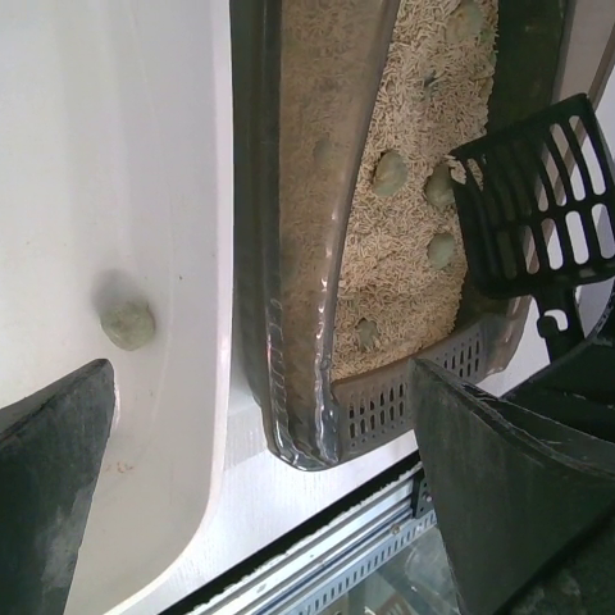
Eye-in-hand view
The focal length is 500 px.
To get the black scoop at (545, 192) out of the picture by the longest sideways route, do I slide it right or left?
Left

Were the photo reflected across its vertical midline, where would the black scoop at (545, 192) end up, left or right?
Left

